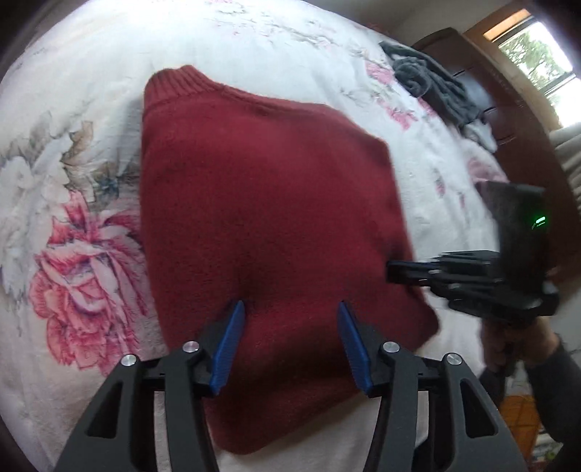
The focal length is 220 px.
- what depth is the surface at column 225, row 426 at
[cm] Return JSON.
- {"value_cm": 8.9}
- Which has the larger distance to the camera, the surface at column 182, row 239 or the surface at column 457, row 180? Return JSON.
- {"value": "surface at column 457, row 180"}
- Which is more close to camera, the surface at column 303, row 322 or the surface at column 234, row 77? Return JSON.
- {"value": "surface at column 303, row 322"}
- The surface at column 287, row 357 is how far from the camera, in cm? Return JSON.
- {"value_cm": 10.8}
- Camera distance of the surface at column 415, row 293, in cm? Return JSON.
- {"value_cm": 18.4}
